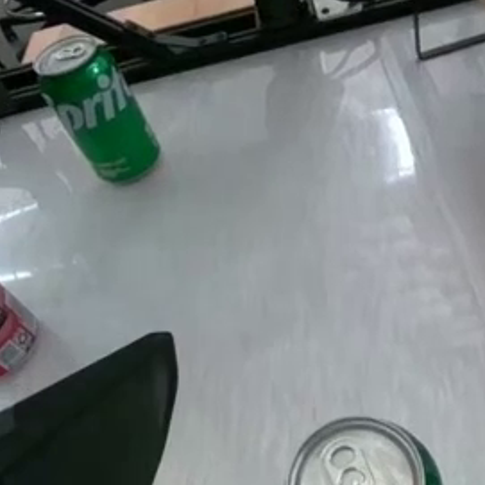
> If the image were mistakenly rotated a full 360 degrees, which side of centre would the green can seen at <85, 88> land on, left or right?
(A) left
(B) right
A
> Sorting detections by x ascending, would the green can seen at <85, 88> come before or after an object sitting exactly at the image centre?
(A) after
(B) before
B
